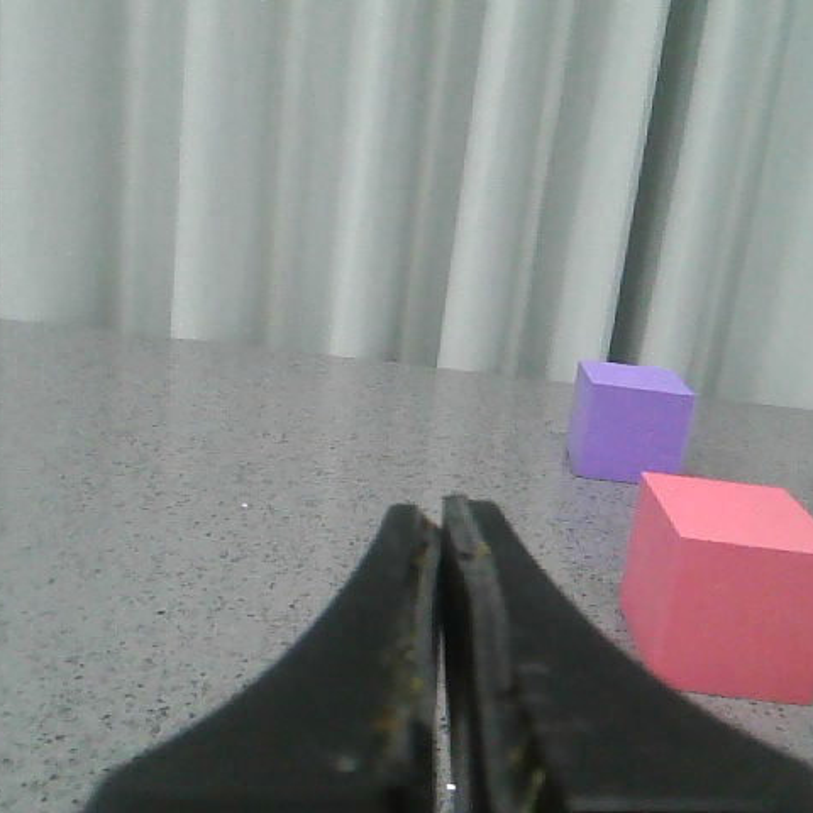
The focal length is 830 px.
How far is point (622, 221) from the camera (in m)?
0.694
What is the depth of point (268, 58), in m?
0.685
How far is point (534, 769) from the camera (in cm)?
6.2
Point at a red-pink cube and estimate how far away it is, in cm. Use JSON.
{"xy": [735, 576], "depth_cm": 29.4}
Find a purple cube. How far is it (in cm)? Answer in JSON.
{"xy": [630, 422], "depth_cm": 49.3}
